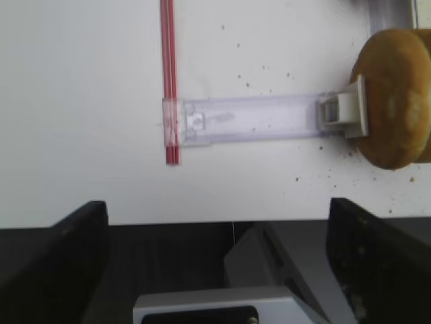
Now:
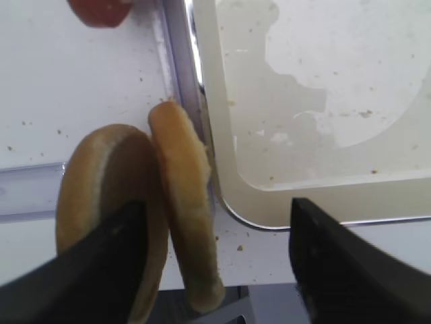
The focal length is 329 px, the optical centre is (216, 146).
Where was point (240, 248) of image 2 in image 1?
[412, 180]
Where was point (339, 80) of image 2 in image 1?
out of view
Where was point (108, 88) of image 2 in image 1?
[329, 46]
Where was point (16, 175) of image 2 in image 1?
[246, 106]
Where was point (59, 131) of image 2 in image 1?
[288, 74]
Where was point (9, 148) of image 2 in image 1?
[247, 84]
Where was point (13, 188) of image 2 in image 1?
[240, 117]
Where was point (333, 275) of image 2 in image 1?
on the gripper
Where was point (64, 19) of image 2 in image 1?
[310, 1]
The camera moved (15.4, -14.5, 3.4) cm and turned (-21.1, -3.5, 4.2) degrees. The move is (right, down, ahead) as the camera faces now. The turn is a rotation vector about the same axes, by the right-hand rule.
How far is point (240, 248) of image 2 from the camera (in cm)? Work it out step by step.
In image 1: (412, 180)
Lens distortion: small
Corrected for the turn = (412, 180) rotated by (21.1, 3.5, -4.2) degrees = (447, 39)
Shift in y = 39 - 248 = -209 px
Pixels from centre = 39 - 146 = -107 px
Depth = (focal length * move down - pixels from centre * move ahead) / shift = (329 * (-14.5) - (-107) * 3.4) / (-209) = (-4770.5 - (-363.8)) / (-209) = -4406.7 / (-209) = 21.1 cm
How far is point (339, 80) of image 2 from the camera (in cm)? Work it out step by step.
In image 1: out of view, so can't triangulate
Estimated depth ≈ 16.6 cm
